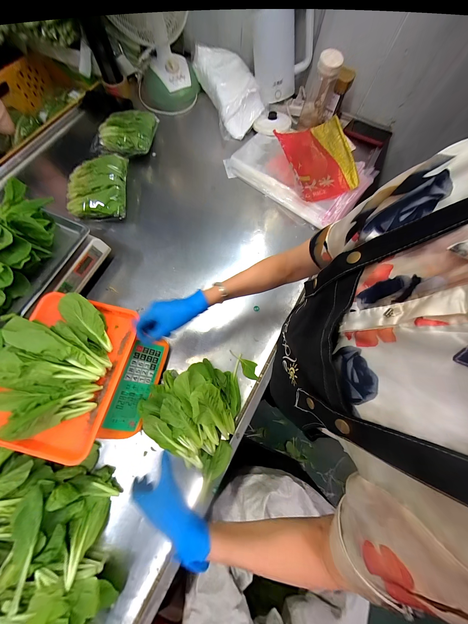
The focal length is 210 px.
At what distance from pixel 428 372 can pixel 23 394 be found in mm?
577

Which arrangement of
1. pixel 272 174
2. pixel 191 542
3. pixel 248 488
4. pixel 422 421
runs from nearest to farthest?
1. pixel 422 421
2. pixel 191 542
3. pixel 248 488
4. pixel 272 174

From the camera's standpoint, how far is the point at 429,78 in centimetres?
63.8

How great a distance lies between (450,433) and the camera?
14.7 cm

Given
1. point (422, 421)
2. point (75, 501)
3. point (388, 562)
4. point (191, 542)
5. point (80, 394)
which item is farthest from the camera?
point (75, 501)

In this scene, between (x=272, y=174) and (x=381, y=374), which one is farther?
(x=272, y=174)

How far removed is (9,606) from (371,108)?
1624 mm

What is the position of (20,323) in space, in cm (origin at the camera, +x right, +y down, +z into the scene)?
(-40.4, 2.1, 39.0)

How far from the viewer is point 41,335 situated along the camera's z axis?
379 mm

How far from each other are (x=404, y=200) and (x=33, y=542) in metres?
0.779

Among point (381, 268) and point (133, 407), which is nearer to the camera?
point (381, 268)

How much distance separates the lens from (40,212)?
1.781 ft

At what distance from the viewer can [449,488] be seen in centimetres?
14.2

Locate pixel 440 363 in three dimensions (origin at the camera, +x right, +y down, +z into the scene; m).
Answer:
(0.156, 0.039, 0.156)

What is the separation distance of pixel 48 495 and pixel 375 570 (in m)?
0.572

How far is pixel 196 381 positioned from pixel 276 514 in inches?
21.39

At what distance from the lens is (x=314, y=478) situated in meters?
1.195

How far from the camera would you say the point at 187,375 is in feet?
1.450

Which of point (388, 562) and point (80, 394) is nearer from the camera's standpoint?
point (388, 562)

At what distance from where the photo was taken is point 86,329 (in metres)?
0.434

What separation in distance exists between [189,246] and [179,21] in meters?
0.821

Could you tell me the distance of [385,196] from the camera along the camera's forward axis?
23.6 cm

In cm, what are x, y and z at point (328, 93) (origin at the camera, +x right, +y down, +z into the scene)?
(30.7, -71.2, 67.1)
